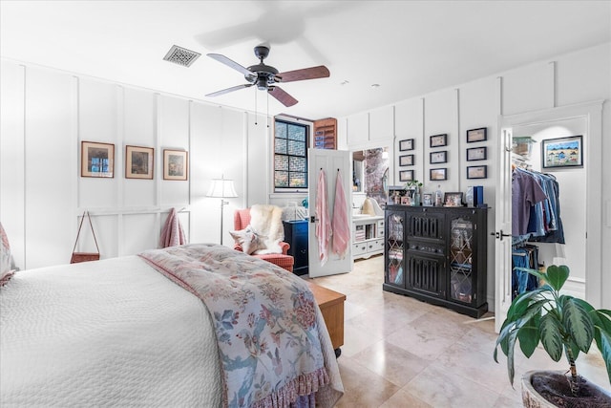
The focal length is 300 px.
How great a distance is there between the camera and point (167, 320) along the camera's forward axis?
1.23m

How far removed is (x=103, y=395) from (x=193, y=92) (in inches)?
140

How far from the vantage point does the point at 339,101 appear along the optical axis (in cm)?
427

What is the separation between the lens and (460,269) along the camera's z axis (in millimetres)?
3311

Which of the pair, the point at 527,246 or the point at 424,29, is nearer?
the point at 424,29

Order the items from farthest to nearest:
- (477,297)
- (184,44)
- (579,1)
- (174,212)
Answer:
(174,212)
(477,297)
(184,44)
(579,1)

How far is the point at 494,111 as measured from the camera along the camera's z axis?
10.8 ft

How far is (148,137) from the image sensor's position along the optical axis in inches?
148

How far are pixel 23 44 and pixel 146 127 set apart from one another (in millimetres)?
1294

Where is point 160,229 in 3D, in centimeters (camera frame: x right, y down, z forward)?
(-189, 34, 387)

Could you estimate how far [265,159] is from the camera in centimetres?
488

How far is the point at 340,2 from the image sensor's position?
6.84 feet

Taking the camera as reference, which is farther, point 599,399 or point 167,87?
point 167,87

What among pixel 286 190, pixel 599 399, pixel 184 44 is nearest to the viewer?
pixel 599 399

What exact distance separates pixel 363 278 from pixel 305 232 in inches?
44.4

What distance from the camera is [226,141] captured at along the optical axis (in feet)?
14.5

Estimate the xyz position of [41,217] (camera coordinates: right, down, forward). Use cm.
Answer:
(-278, 14, 311)

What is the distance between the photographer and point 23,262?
9.96 feet

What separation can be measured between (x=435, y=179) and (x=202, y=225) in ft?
10.6

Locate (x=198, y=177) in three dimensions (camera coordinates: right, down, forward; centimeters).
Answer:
(-152, -38, 418)

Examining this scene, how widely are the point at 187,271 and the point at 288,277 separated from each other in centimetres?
57

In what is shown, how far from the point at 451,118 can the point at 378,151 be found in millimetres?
2491

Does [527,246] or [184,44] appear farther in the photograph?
[527,246]
